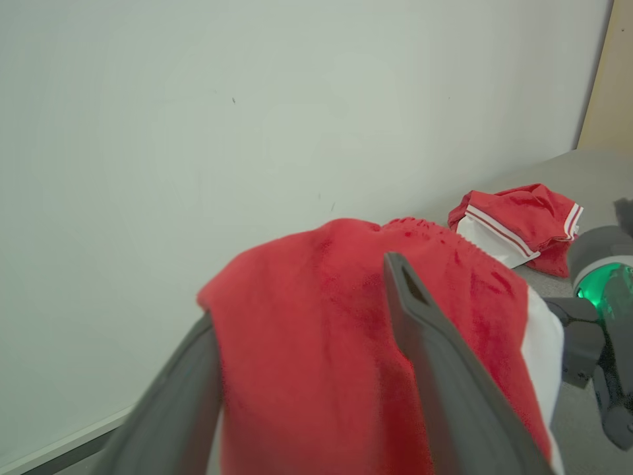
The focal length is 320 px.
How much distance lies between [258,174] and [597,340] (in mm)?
551

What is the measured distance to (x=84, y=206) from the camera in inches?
18.61

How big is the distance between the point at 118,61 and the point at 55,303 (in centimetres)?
37.9

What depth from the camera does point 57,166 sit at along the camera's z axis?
0.440 m

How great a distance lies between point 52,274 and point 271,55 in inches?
19.64

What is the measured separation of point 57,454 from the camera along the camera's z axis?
1.783ft

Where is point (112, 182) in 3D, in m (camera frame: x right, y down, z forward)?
(-0.310, -0.084, 0.483)

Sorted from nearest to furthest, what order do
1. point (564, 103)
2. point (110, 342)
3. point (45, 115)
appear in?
point (45, 115), point (110, 342), point (564, 103)

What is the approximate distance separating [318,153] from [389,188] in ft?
0.778

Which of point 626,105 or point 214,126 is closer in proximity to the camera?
point 214,126

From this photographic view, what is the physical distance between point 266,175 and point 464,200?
367 millimetres

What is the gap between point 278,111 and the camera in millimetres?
590

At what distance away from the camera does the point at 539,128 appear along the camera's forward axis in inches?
44.93

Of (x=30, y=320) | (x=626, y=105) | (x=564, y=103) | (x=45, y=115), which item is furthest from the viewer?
(x=564, y=103)

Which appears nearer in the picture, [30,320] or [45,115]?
[45,115]

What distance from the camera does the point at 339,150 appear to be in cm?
68.9

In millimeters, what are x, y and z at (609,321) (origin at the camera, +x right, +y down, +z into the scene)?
(153, 44, 154)

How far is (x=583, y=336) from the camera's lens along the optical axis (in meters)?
0.151

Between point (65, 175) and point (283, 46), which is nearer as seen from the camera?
point (65, 175)

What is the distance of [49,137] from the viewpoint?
42.5 cm

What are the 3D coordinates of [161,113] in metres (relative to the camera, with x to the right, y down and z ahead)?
(-0.237, -0.190, 0.491)

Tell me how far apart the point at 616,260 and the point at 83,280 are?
0.642m

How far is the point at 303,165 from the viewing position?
0.655 m
